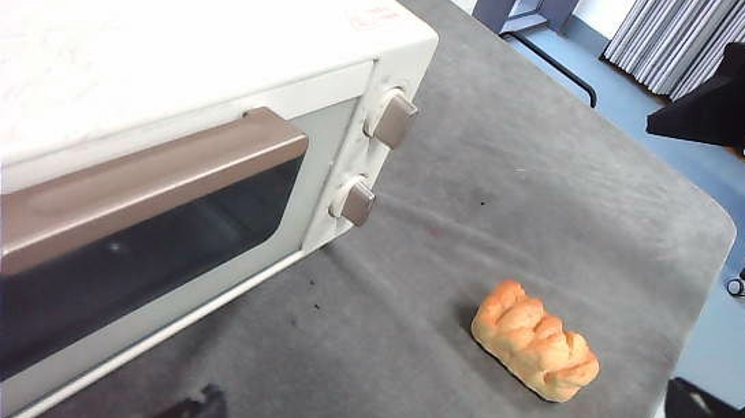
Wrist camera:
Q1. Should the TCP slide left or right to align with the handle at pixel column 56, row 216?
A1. left

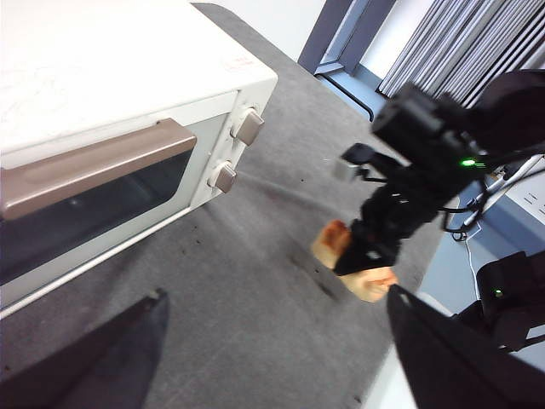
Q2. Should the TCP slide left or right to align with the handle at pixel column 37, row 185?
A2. left

